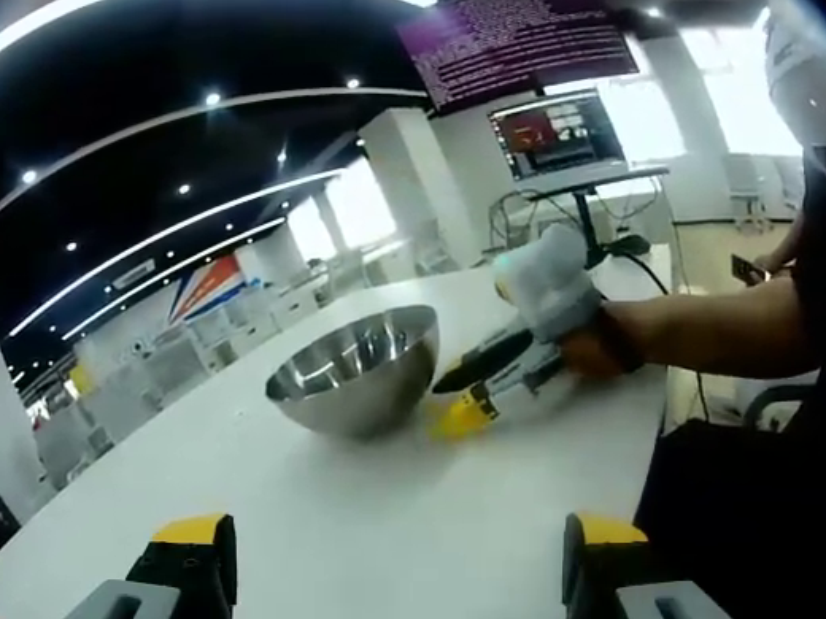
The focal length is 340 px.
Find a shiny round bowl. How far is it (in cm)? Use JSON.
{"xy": [353, 383], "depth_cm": 27.1}
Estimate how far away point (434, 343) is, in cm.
32.4
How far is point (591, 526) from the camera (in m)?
0.085
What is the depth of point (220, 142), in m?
2.839
